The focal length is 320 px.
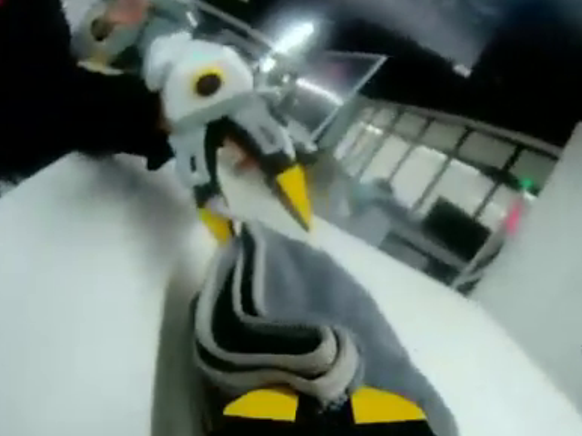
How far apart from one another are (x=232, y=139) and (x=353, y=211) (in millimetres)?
2271

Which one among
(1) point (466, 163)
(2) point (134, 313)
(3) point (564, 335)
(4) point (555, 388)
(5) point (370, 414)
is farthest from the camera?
(1) point (466, 163)

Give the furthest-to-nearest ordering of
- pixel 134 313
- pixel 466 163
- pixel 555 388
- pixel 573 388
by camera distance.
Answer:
pixel 466 163 → pixel 573 388 → pixel 555 388 → pixel 134 313

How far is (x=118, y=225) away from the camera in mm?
261

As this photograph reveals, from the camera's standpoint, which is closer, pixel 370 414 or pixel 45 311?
pixel 370 414

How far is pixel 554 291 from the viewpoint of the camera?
6.087 ft

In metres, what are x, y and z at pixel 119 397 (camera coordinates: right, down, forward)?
(-0.089, 0.088, 0.126)

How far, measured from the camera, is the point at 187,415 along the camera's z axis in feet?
0.46

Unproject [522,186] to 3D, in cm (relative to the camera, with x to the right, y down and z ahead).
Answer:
(270.1, -42.7, 304.1)

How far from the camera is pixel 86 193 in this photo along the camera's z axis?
0.886 ft

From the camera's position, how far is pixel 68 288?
0.17 m

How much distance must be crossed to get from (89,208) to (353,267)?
1.395ft

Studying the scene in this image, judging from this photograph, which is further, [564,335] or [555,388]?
[564,335]

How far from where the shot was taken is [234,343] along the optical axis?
0.14 metres

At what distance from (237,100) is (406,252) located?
7.536 ft

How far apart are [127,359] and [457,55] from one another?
685 mm

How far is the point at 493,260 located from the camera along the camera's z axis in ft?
7.67

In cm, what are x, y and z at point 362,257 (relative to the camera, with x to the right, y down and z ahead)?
(14.8, 8.1, 64.7)

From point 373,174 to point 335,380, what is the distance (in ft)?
18.55

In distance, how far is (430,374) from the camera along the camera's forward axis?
325 mm

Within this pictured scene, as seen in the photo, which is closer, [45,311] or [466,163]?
[45,311]

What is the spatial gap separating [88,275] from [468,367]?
0.51 metres

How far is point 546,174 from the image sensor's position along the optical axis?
279.2cm
